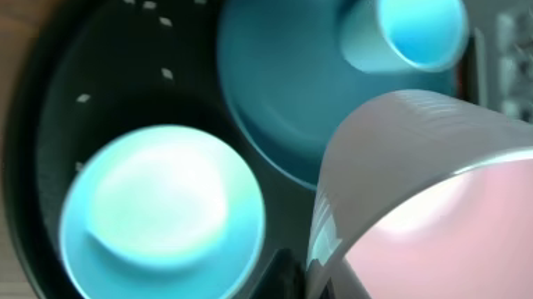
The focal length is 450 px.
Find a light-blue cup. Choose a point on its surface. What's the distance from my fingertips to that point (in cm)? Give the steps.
Where the fingertips would meet: pixel (305, 271), depth ≈ 9.5 cm
Light-blue cup: pixel (162, 225), depth ≈ 31.3 cm
Forward = object depth - fingertip depth = 31.3 - 9.5 = 21.8 cm
Right of the fingertips ≈ -10.2 cm
Down from the fingertips ≈ 4.6 cm
Distance = √(forward² + right² + down²) = √(21.8² + (-10.2)² + 4.6²) = 24.5 cm
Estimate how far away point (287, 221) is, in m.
0.356
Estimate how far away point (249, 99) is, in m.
0.349
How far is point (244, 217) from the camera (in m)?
0.311
